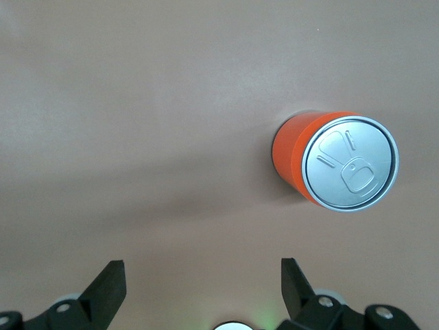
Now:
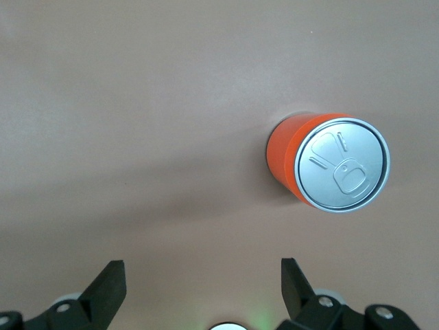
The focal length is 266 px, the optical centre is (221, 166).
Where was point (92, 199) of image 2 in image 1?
[97, 197]
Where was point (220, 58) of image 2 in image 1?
[226, 56]
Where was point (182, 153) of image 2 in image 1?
[187, 152]
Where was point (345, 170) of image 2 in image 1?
[353, 168]
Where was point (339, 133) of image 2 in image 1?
[347, 132]
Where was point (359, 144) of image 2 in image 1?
[367, 143]
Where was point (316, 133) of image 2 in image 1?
[324, 131]
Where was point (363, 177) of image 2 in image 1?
[372, 175]
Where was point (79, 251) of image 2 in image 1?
[85, 250]
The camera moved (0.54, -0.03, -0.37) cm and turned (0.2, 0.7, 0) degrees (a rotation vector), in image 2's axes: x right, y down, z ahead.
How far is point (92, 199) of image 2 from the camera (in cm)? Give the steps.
Match in image 1: (97, 197)
Lens distortion: small
Corrected for the turn = (97, 197) rotated by (-0.2, -0.7, 0) degrees = (93, 198)
Parallax in x = 93 - 92 = 1 px, too small to triangulate
Estimated depth ≈ 64.8 cm
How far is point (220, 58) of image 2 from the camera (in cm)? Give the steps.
Match in image 1: (226, 56)
Lens distortion: small
Corrected for the turn = (226, 56) rotated by (-0.2, -0.7, 0) degrees = (223, 57)
Parallax in x = 223 - 220 = 3 px, too small to triangulate
Estimated depth ≈ 59.6 cm
